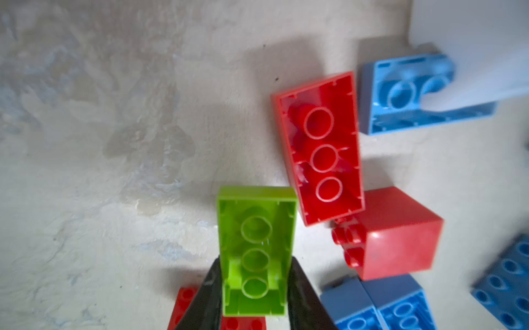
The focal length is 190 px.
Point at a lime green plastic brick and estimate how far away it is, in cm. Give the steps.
Pixel: (256, 211)
Edges: (220, 251), (291, 251)
Size in pixels = 291 − 220 = 71 px
Physical size ≈ 3.1 cm
Depth = focal length × physical size / size in pixels = 190 × 3.1 / 71 = 8.3 cm
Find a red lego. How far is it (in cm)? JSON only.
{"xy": [388, 237], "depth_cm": 9.2}
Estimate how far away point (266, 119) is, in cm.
9.9
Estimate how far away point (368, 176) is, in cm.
11.5
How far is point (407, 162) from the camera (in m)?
0.114
